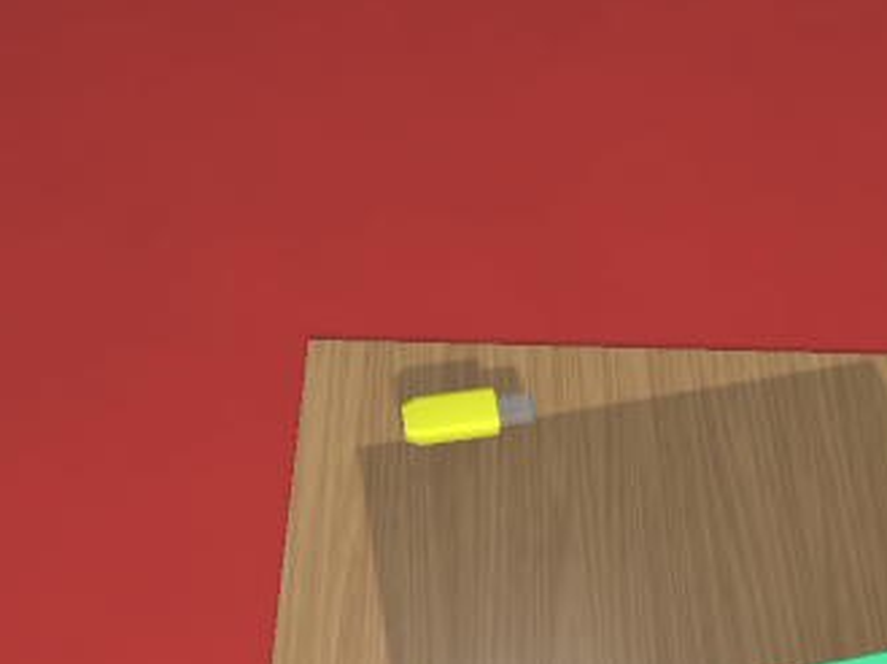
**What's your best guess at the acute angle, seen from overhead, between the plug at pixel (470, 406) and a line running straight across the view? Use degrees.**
8

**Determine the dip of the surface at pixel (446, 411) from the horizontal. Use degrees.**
0

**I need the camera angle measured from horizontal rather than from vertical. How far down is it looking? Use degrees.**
60

